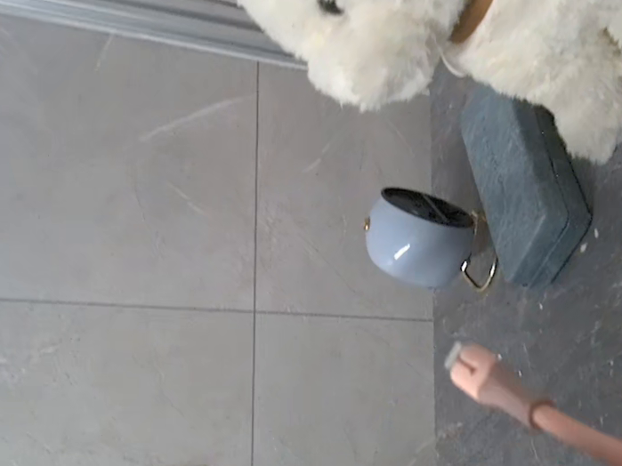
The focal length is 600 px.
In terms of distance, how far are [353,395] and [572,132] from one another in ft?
1.347

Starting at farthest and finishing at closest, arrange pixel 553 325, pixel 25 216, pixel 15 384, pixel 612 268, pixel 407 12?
pixel 25 216 → pixel 15 384 → pixel 553 325 → pixel 612 268 → pixel 407 12

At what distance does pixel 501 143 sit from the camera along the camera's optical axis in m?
0.411

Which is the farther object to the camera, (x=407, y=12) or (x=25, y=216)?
(x=25, y=216)

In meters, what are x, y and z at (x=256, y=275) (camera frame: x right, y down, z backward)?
(-0.054, 0.047, -0.675)

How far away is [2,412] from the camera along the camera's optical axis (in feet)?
1.986

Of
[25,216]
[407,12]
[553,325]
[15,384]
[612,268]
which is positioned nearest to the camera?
[407,12]

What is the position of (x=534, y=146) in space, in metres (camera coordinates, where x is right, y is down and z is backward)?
(0.143, -0.051, -0.377)

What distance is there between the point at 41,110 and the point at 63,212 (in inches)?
3.84

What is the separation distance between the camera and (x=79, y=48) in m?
0.711

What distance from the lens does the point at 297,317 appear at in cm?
67.0

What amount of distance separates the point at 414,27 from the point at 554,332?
21.5 cm

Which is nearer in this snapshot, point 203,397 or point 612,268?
point 612,268

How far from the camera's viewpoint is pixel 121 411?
62.0 cm

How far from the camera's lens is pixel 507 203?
390 mm

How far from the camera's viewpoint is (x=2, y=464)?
0.593 m

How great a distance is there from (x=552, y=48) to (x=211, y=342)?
18.49 inches

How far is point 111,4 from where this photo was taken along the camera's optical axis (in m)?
0.707

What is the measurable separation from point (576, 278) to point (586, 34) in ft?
0.479

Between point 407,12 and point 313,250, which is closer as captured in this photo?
point 407,12

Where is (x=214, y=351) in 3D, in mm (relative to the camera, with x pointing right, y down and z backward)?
(-96, 119, -648)

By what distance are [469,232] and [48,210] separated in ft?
1.378

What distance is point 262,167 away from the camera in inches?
27.86
